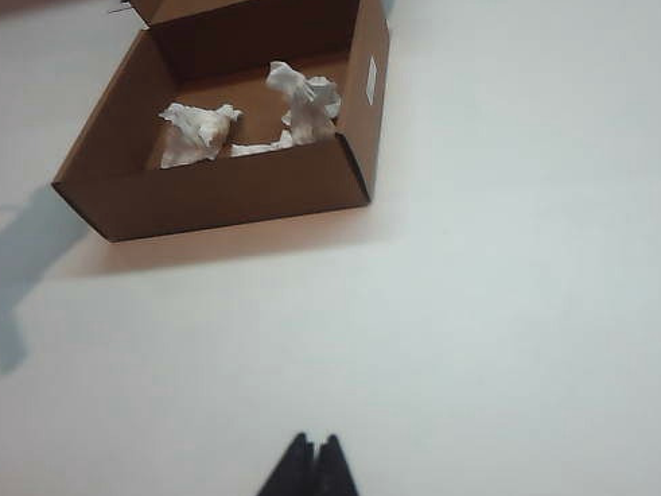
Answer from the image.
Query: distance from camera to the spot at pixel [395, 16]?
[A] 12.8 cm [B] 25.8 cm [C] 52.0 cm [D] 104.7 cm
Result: [C] 52.0 cm
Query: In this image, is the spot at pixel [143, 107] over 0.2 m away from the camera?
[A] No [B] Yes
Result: [B] Yes
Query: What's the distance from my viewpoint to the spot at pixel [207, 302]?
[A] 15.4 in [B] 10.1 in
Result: [A] 15.4 in
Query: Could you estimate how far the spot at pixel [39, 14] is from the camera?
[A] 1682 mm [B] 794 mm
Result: [B] 794 mm
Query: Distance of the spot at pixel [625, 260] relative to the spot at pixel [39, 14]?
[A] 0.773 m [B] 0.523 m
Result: [A] 0.773 m
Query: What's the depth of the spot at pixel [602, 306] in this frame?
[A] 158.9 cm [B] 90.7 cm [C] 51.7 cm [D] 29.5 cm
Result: [D] 29.5 cm
